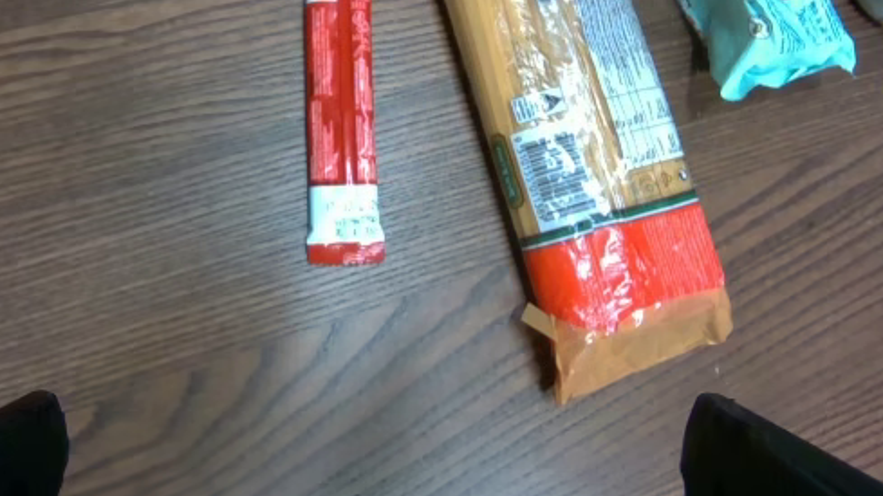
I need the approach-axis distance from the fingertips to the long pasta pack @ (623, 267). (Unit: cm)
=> 14.1 cm
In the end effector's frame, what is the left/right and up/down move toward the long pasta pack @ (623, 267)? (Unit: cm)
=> 10.8 cm to the right / 5.4 cm down
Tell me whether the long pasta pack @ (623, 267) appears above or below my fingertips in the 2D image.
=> above
